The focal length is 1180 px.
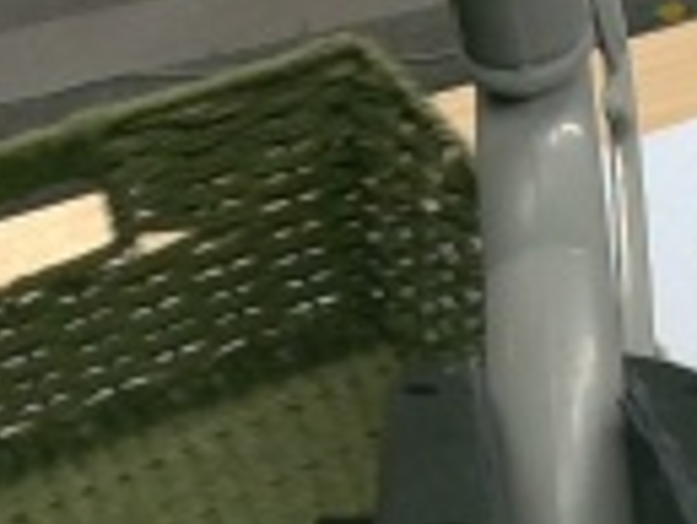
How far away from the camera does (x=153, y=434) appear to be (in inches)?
16.21

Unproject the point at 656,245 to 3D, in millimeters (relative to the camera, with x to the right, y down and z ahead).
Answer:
(130, -6, 488)

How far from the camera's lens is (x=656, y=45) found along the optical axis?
631mm

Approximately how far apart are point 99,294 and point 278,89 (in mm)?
88

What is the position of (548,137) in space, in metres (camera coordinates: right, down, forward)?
(0.022, -0.013, 0.128)

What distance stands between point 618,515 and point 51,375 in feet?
1.086

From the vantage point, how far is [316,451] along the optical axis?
0.406 metres

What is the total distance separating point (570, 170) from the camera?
126 mm

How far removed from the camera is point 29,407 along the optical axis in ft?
1.322

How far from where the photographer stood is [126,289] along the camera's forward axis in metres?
0.396

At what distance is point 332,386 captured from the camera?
1.405 ft

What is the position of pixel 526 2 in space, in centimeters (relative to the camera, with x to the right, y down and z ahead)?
(1.8, -2.6, 12.1)

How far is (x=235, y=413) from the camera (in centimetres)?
41.9

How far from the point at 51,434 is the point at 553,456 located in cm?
33.6

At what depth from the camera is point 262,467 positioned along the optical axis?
401 mm
